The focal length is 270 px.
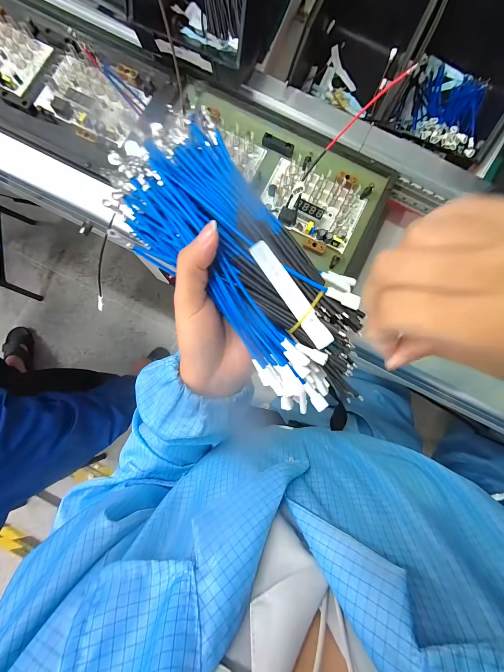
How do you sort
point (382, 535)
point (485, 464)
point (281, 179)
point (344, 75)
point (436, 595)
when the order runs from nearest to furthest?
point (436, 595) → point (382, 535) → point (281, 179) → point (344, 75) → point (485, 464)

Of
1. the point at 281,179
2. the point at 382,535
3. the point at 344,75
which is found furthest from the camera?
the point at 344,75

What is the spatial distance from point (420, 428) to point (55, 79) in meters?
1.465

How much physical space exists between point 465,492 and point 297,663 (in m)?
0.164

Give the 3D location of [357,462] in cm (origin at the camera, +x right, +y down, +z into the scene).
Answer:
(10.1, 12.1, 26.1)

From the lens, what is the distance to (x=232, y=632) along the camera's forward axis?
5.44 inches

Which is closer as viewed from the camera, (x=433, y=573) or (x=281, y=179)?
(x=433, y=573)

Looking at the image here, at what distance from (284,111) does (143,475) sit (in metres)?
0.496

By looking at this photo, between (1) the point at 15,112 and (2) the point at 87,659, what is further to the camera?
(1) the point at 15,112

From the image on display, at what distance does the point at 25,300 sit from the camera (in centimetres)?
114.1

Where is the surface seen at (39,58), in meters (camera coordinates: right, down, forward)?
(-0.307, -0.401, 0.397)

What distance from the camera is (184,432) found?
0.692 feet

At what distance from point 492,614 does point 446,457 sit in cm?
72.8

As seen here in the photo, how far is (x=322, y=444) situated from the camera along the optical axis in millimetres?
297

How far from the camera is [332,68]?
0.483m

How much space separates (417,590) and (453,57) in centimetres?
74.4

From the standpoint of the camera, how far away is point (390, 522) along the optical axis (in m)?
0.199

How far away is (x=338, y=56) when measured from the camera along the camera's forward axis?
0.480m

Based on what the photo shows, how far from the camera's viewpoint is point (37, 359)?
1078 mm

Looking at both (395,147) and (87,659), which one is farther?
(395,147)

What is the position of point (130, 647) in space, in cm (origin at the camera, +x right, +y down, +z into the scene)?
(-6.1, 15.6, 13.7)

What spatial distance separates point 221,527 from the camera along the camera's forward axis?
0.170 metres

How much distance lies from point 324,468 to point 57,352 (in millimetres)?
1165
